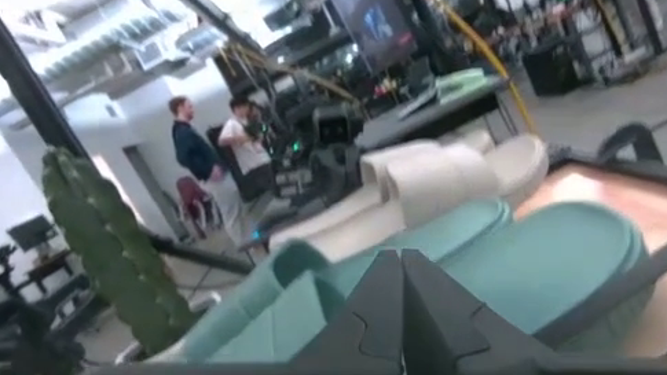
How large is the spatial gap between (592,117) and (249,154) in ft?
10.360

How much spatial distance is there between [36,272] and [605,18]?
6686 millimetres

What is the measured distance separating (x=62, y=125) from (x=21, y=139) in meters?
5.827

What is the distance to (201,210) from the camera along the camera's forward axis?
18.397 feet

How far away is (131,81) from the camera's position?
5652 mm

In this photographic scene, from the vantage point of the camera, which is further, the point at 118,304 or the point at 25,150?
the point at 25,150

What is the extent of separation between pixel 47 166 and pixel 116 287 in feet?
0.445

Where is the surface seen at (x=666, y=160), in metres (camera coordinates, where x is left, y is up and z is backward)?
(-1.896, 0.157, -2.418)

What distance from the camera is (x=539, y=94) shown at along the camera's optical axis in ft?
17.072

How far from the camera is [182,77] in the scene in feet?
18.445

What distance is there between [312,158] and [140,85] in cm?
572.8

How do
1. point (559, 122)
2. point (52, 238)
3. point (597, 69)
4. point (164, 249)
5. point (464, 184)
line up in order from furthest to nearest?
point (52, 238)
point (597, 69)
point (559, 122)
point (164, 249)
point (464, 184)

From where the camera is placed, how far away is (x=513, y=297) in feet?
0.612

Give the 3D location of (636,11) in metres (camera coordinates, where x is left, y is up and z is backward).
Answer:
(-2.882, 1.677, -4.061)

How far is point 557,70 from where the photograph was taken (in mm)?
4913

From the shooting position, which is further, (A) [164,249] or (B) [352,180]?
(A) [164,249]

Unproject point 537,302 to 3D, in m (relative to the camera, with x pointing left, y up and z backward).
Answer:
(-0.082, -0.046, -0.175)

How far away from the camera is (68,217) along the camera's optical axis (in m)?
0.444

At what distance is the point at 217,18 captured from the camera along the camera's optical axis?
4.460 m

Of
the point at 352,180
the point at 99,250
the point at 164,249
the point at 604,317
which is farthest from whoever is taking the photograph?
the point at 164,249

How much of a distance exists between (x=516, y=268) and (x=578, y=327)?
2.22 inches

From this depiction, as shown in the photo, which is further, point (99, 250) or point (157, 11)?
point (157, 11)

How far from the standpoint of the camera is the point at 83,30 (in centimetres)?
479.3
